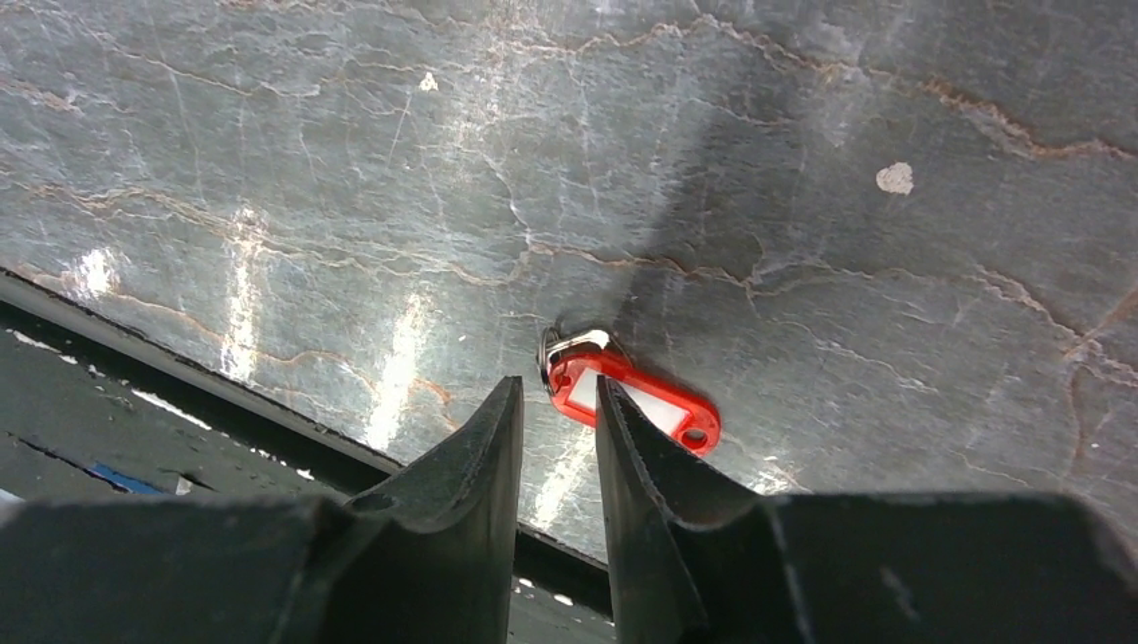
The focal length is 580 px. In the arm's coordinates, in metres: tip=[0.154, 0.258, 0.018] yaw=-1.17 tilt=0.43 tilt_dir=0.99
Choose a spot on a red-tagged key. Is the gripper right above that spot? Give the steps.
Red-tagged key: at (579, 356)
Going straight down, the gripper lands at: (564, 377)
Error right in the image ≈ 0.003 m
Error up in the image ≈ 0.007 m
Image right, in the arm's axes = (cos(yaw), sin(yaw)) = (cos(-1.17), sin(-1.17)) = (0.390, -0.921)
Image up, in the arm's axes = (-sin(yaw), cos(yaw)) = (0.921, 0.390)
Move = error right × image right + error up × image up = 0.003 × (0.390, -0.921) + 0.007 × (0.921, 0.390) = (0.008, 0.000) m
Target = tip + move = (0.154, 0.258) + (0.008, 0.000) = (0.162, 0.258) m
Distance to move = √(0.008² + 0.000²) = 0.008 m
Lined up (within 0.02 m)? 0.008 < 0.02, so yes
